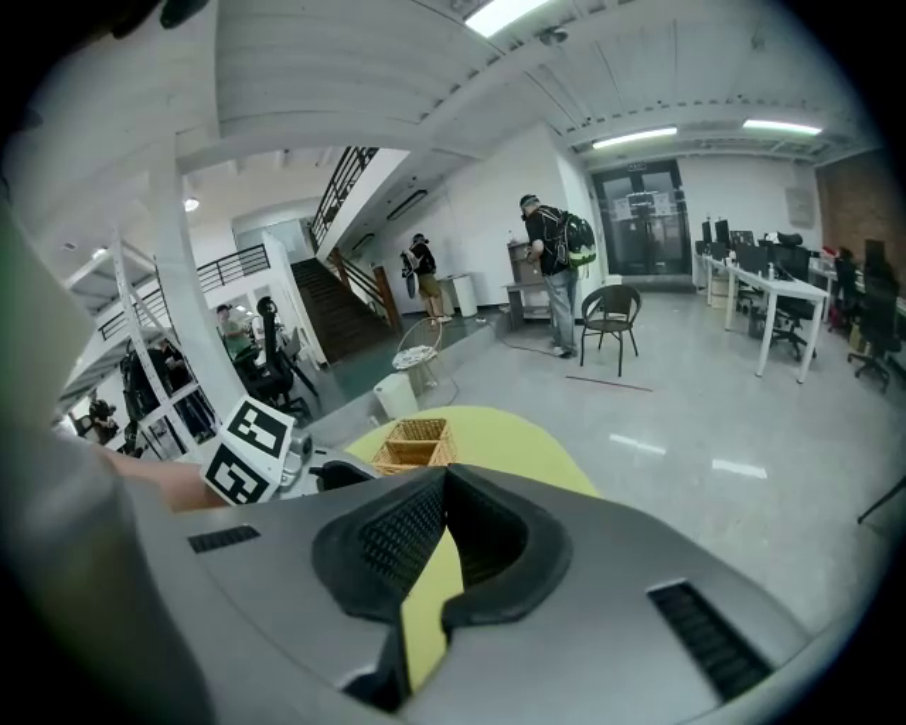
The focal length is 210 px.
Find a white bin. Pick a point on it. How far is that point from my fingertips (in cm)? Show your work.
Where the fingertips would meet: at (438, 458), depth ≈ 10.7 cm
White bin: at (394, 394), depth ≈ 165.3 cm
Forward = object depth - fingertip depth = 165.3 - 10.7 = 154.6 cm
Right of the fingertips ≈ -44.9 cm
Down from the fingertips ≈ 23.9 cm
Straight-line distance = sqrt(forward^2 + right^2 + down^2) = sqrt(154.6^2 + (-44.9)^2 + 23.9^2) = 162.8 cm
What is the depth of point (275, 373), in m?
1.503
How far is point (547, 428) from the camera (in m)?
1.347
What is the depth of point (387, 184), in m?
2.547
